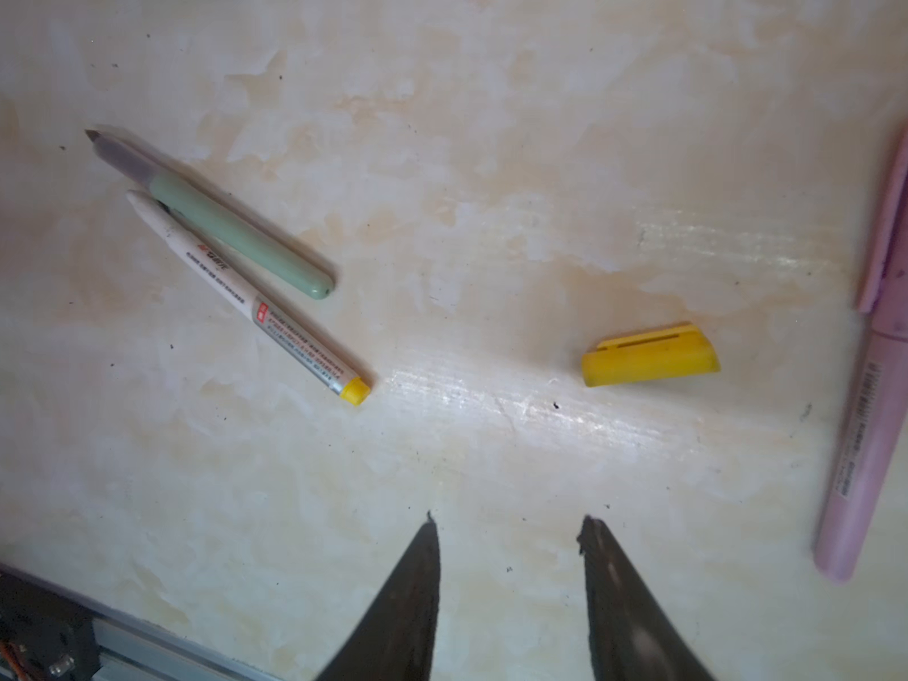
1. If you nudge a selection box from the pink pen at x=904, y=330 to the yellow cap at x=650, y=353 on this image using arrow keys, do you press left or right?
left
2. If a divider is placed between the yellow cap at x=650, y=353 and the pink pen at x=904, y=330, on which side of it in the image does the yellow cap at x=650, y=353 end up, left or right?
left
